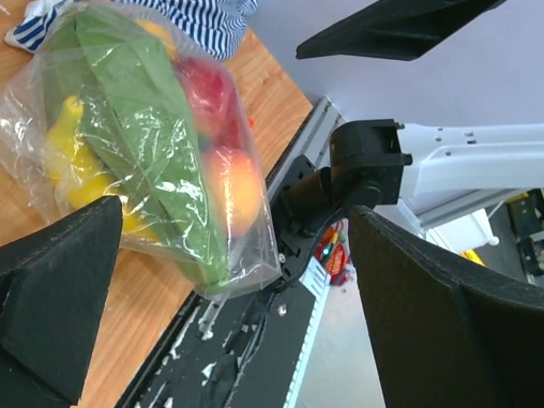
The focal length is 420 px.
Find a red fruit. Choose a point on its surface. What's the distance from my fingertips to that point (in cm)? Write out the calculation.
Where the fingertips would meet: pixel (233, 212), depth ≈ 14.9 cm
Red fruit: pixel (206, 84), depth ≈ 34.2 cm
Ahead = object depth - fingertip depth = 34.2 - 14.9 = 19.3 cm
Right of the fingertips ≈ -2.3 cm
Down from the fingertips ≈ -8.1 cm
Distance = √(ahead² + right² + down²) = √(19.3² + (-2.3)² + (-8.1)²) = 21.1 cm
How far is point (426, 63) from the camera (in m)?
0.674
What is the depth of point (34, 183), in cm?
25.3
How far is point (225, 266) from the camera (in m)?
0.291
